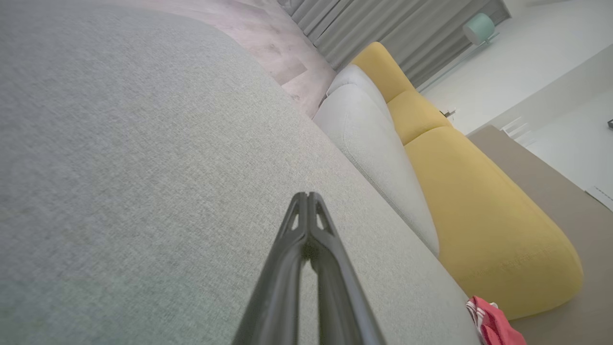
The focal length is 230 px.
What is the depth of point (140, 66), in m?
0.196
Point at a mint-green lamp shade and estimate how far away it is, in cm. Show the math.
Location: (481, 28)
Opposite edges: (470, 19), (489, 39)
Apparent size = sqrt((489 - 470)^2 + (39 - 19)^2) = 28 px
True size ≈ 30.5 cm
Depth = focal length * true size / apparent size = 230 * 30.5 / 28 = 250.5 cm
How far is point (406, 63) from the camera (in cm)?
318.2
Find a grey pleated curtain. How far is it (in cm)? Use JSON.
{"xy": [383, 33], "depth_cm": 304.7}
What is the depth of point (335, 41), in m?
3.206
